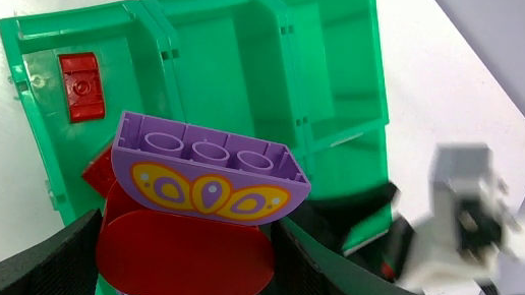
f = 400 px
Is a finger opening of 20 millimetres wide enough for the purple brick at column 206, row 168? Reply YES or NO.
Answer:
NO.
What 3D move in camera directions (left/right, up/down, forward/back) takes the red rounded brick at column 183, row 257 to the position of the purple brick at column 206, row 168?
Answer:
Right 8 millimetres, up 31 millimetres, back 24 millimetres.
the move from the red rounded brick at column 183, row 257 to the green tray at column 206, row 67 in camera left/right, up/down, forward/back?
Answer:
Right 9 millimetres, up 140 millimetres, forward 289 millimetres.
